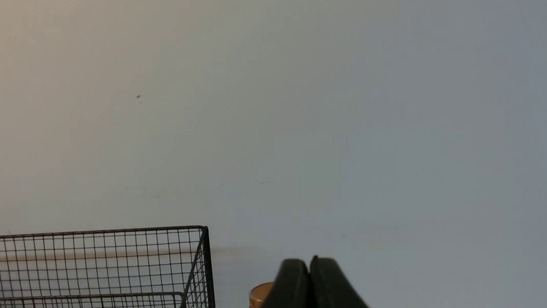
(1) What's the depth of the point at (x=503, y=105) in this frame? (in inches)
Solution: about 22.1 inches
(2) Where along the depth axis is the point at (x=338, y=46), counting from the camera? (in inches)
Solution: about 22.5 inches
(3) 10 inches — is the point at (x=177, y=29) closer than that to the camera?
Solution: no
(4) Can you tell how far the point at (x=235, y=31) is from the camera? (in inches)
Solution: about 22.9 inches
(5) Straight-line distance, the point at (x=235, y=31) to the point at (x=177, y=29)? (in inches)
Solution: about 2.8 inches
